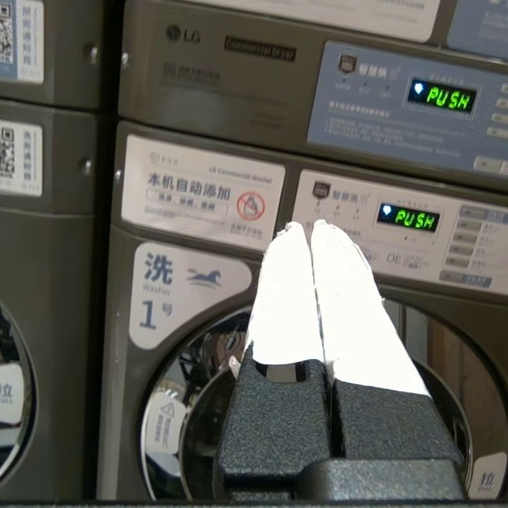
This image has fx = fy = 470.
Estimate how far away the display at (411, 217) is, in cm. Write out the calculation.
Physical span ≈ 7.1 cm
Endpoints: (378, 212), (438, 222)
Apparent span = √((438 − 378)² + (222 − 212)²) = 61 px
Distance = focal length × physical span ÷ apparent span = 470 × 7.1 ÷ 61 = 54.7 cm
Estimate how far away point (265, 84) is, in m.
0.497
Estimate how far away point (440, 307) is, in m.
0.575
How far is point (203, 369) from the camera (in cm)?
62.7
